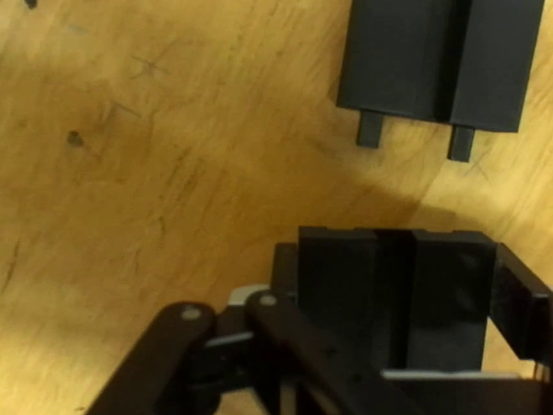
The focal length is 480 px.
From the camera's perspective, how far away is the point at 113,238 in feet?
0.573

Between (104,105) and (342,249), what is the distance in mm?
95

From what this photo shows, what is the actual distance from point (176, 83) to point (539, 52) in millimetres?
134

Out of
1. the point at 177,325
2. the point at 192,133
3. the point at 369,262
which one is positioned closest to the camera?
the point at 177,325

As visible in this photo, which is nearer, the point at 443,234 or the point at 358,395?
the point at 358,395

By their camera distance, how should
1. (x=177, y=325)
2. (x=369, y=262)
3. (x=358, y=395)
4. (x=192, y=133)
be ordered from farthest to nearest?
(x=192, y=133)
(x=369, y=262)
(x=177, y=325)
(x=358, y=395)

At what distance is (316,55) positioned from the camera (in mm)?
169

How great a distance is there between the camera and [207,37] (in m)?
0.166

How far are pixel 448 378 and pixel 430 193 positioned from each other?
0.315 feet

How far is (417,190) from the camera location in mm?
178

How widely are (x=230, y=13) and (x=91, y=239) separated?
0.094 m

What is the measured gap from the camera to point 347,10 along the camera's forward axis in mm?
167

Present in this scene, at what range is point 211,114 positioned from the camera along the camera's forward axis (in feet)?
0.558

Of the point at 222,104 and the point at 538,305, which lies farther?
the point at 222,104

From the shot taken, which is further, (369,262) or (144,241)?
(144,241)

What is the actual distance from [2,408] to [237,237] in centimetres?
10.7

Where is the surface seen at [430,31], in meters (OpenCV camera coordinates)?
(0.053, -0.060, 0.159)

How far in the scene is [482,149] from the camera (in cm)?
17.7

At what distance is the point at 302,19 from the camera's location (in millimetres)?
167

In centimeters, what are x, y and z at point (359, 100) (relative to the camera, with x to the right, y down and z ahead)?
(2.9, -3.7, 16.1)

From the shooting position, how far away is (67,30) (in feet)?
0.536

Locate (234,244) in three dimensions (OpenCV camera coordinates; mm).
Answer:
(-15, 14, 177)

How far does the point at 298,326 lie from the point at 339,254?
0.050m
